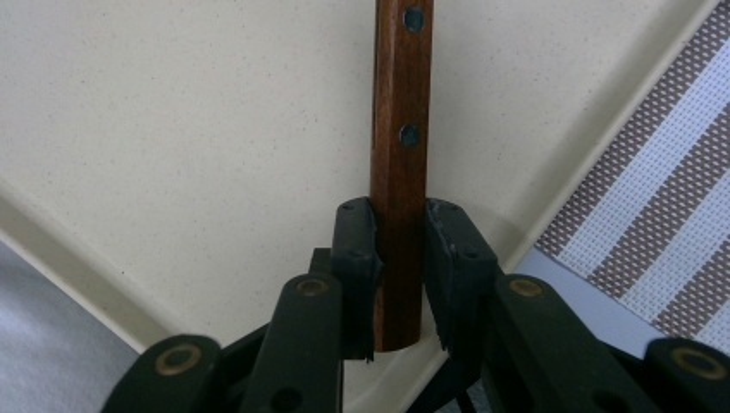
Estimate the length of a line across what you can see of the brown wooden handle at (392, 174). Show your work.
True span ≈ 1.3 cm
Edge pixels: (370, 174), (423, 176)
Span in pixels = sqrt((423 - 370)^2 + (176 - 174)^2) = 53 px
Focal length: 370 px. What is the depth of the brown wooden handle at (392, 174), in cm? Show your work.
Depth = focal length * true span / span in pixels = 370 * 1.3 / 53 = 9.1 cm
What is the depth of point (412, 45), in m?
0.087
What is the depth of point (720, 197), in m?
0.109
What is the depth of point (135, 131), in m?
0.131
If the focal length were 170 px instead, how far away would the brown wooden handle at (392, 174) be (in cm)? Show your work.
Depth = focal length * true span / span in pixels = 170 * 1.3 / 53 = 4.2 cm
